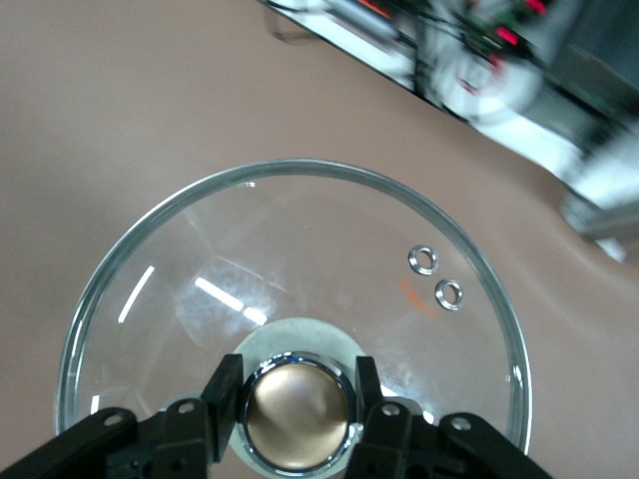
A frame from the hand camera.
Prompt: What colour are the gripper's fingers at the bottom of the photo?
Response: The gripper's fingers are black.

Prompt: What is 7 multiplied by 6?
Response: 7 multiplied by 6 is 42.

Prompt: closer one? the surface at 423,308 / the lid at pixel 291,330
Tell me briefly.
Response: The lid at pixel 291,330 is the nearer one.

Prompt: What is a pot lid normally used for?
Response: It is used to cover a pot or pan, keeping in heat and steam while cooking.

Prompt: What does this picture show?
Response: A black two-fingered gripper is positioned around the knob of a round, clear lid on a brownish surface, with some blurry equipment and wires in the top right.

